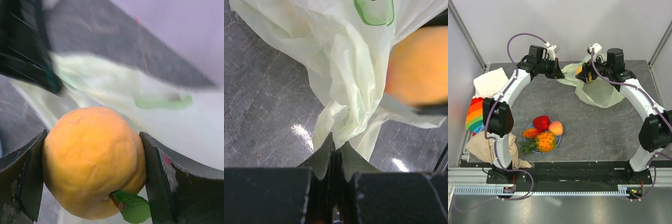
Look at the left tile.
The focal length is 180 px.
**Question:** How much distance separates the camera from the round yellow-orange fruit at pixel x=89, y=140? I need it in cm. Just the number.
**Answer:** 11.0

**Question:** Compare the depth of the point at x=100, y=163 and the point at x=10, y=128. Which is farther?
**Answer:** point at x=10, y=128

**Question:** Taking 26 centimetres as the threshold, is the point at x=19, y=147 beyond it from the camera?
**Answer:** Yes.

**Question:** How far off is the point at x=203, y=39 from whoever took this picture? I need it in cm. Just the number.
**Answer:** 41.6

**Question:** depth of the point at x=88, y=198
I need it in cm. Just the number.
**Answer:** 10.4

